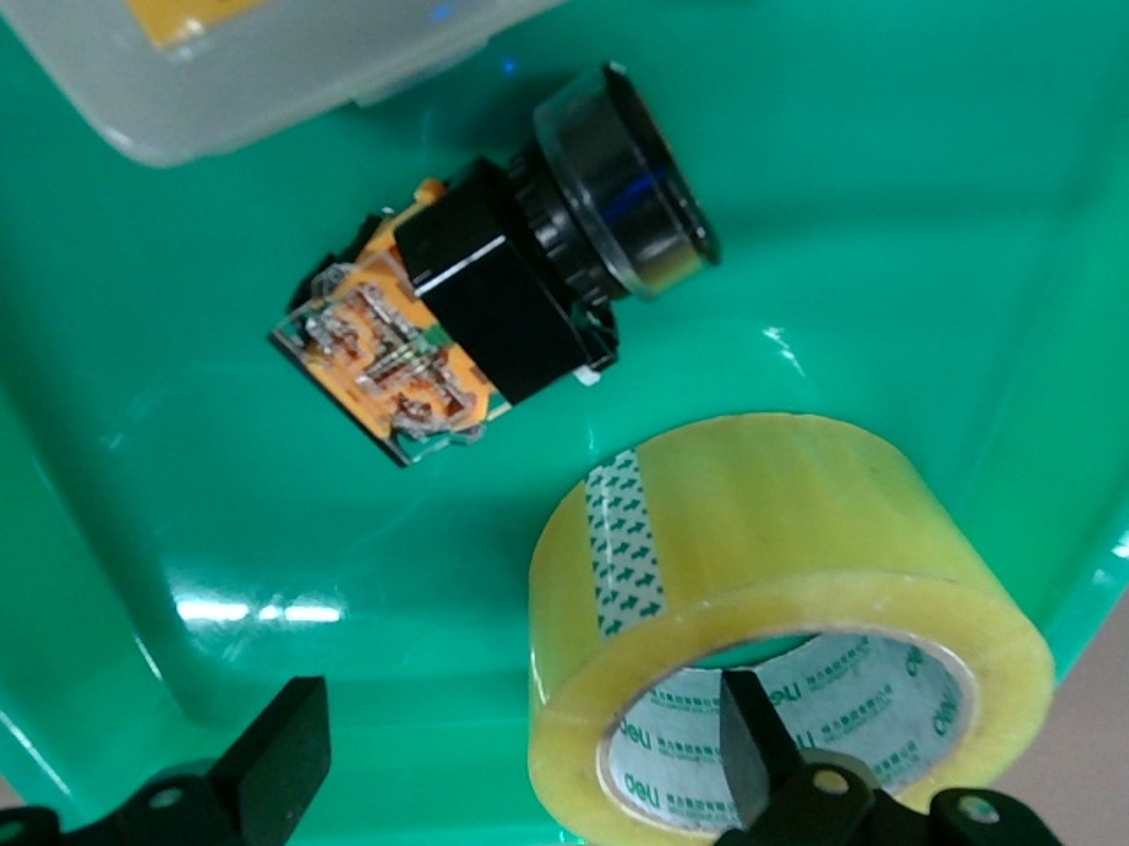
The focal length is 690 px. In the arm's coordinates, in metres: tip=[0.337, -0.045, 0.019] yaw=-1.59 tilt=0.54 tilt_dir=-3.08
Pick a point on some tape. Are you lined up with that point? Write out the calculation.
Tape: pixel (778, 545)
Where the gripper would land: (527, 688)
Offset right in the image ≈ 0.049 m
Offset up in the image ≈ 0.055 m
Image right, in the arm's axes = (cos(yaw), sin(yaw)) = (cos(-1.59), sin(-1.59)) = (-0.019, -1.000)
Image up, in the arm's axes = (-sin(yaw), cos(yaw)) = (1.000, -0.019)
Move = offset right * image right + offset up * image up = 0.049 * (-0.019, -1.000) + 0.055 * (1.000, -0.019) = (0.054, -0.050) m
Goal = tip + move = (0.337, -0.045) + (0.054, -0.050) = (0.391, -0.095) m
Length of the move = sqrt(0.054^2 + (-0.050)^2) = 0.074 m
Lined up (within 0.02 m)? 0.074 >= 0.02, so no
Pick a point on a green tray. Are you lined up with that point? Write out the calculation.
Green tray: pixel (907, 168)
Where the gripper would land: (527, 688)
Offset right in the image ≈ 0.074 m
Offset up in the image ≈ 0.112 m
Image right, in the arm's axes = (cos(yaw), sin(yaw)) = (cos(-1.59), sin(-1.59)) = (-0.019, -1.000)
Image up, in the arm's axes = (-sin(yaw), cos(yaw)) = (1.000, -0.019)
Move = offset right * image right + offset up * image up = 0.074 * (-0.019, -1.000) + 0.112 * (1.000, -0.019) = (0.111, -0.076) m
Goal = tip + move = (0.337, -0.045) + (0.111, -0.076) = (0.448, -0.121) m
Length of the move = sqrt(0.111^2 + (-0.076)^2) = 0.135 m
Lined up (within 0.02 m)? 0.135 >= 0.02, so no
